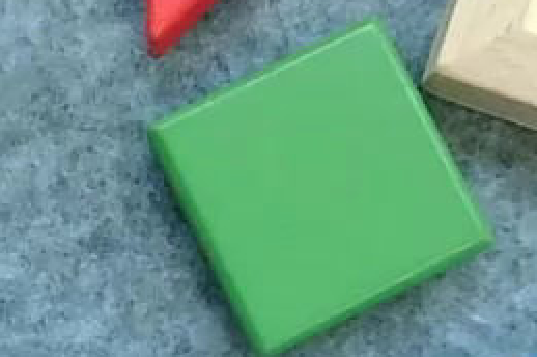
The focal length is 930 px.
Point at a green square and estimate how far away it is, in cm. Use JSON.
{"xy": [318, 183], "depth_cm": 12.5}
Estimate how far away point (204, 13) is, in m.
0.137
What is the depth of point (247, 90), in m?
0.127
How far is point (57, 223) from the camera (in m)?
0.137
